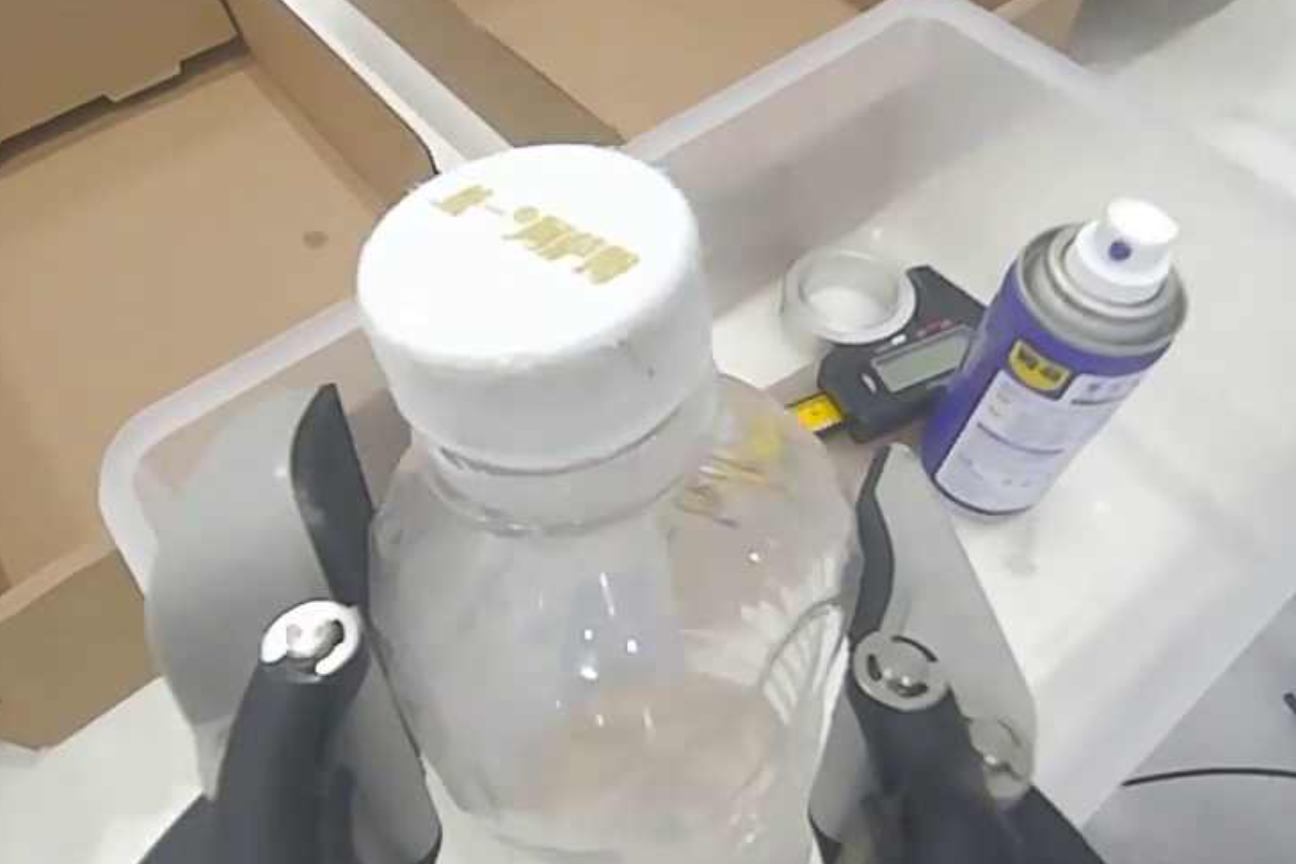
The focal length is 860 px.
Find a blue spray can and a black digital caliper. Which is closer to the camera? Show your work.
Blue spray can: at (1055, 368), depth ≈ 21.3 cm
Black digital caliper: at (914, 361), depth ≈ 29.9 cm
Comparison: 21.3 < 29.9
Closer: blue spray can
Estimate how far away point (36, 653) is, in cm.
22.8
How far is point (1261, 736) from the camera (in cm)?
91.1
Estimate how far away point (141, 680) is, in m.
0.266
